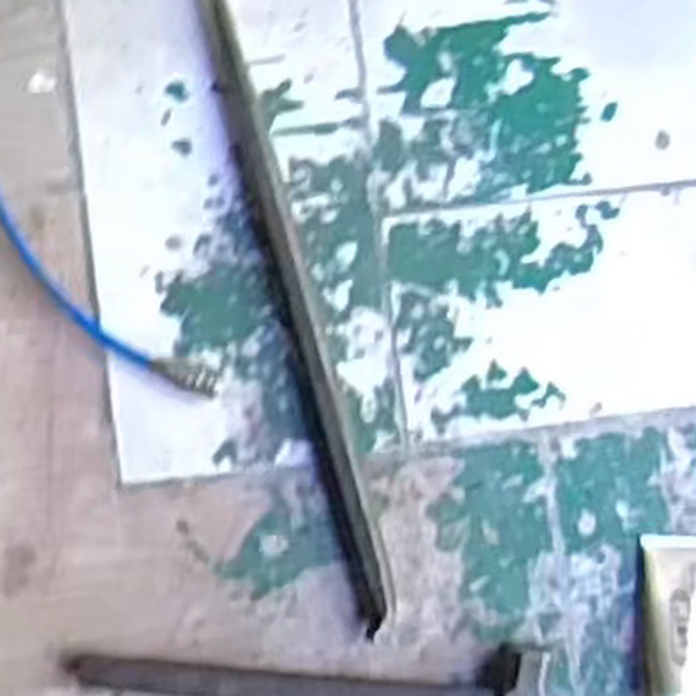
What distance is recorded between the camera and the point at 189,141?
3.548ft

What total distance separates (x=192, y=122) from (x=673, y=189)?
1.369 ft

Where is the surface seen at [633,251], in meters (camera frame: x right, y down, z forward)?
(0.248, -0.084, 1.087)

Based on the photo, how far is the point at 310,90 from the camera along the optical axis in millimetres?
1086

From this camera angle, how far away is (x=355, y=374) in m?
1.079

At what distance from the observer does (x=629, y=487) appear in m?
1.085

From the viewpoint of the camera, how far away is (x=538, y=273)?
108.3cm

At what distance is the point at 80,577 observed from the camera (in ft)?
3.530

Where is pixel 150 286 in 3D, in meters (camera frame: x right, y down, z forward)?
(-0.163, -0.051, 1.079)

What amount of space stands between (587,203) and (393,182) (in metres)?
0.169

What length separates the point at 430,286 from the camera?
108.3 centimetres

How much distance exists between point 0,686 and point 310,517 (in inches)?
11.29

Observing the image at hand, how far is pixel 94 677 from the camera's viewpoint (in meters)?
1.076

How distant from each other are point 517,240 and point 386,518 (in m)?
0.262

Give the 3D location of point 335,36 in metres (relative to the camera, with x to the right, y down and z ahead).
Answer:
(-0.010, -0.265, 1.087)

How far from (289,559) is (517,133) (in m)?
0.412

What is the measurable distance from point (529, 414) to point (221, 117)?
36.1 centimetres

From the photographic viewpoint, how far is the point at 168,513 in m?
1.077
